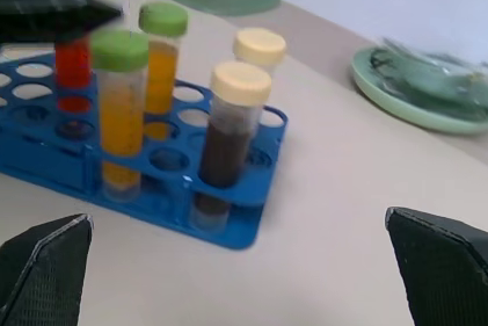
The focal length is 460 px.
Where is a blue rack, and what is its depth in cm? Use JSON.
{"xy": [30, 140], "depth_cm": 31.0}
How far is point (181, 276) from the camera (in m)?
0.297
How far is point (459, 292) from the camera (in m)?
0.075
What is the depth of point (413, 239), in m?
0.091
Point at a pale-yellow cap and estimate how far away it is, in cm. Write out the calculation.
Position in the image: (239, 82)
Opposite edges: (212, 78), (270, 90)
Size in pixels = √((270 − 212)² + (90 − 78)²) = 59 px
Physical size ≈ 3.1 cm
Depth = focal length × physical size ÷ size in pixels = 460 × 3.1 ÷ 59 = 24.2 cm
